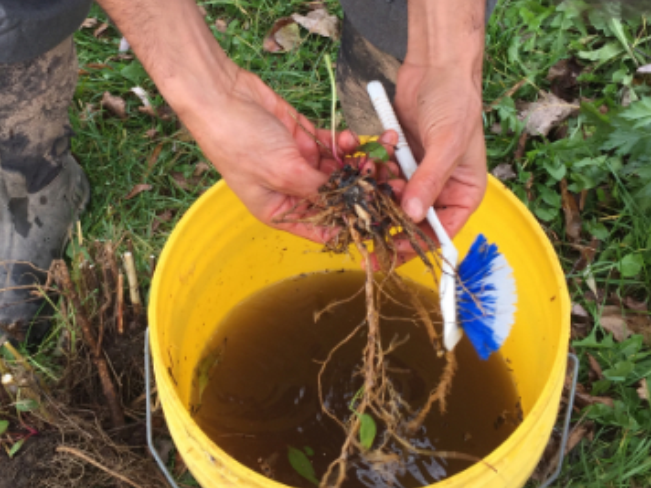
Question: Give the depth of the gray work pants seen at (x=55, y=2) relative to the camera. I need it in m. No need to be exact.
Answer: 1.08 metres

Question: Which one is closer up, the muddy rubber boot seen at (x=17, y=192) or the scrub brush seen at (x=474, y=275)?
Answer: the scrub brush

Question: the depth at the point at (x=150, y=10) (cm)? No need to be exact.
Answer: 93 centimetres

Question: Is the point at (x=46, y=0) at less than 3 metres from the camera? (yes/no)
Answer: yes

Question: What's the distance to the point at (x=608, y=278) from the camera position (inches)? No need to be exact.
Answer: 47 inches

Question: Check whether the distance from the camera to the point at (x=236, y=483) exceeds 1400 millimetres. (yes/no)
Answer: no

